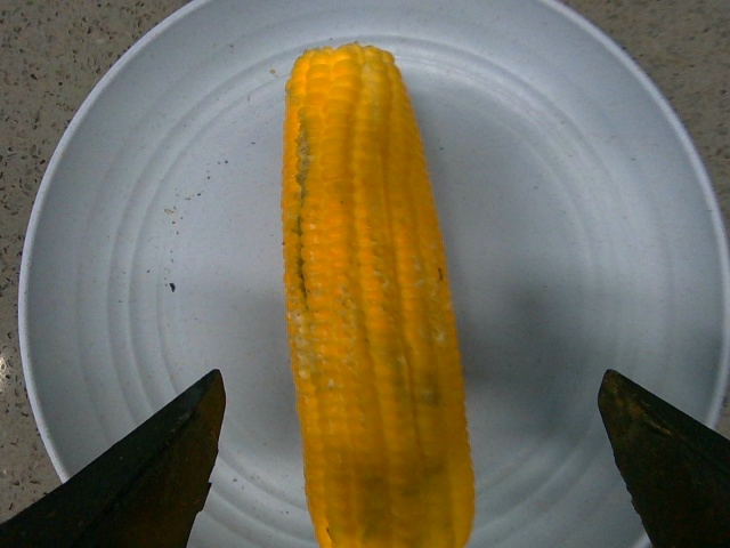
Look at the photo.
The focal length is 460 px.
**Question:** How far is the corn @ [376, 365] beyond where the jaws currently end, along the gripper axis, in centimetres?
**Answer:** That'd be 1.2 centimetres.

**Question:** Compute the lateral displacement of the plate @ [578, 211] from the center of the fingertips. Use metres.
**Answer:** Just about 0.069 metres right.

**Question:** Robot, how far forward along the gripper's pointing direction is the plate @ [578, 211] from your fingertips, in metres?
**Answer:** Roughly 0.078 metres.

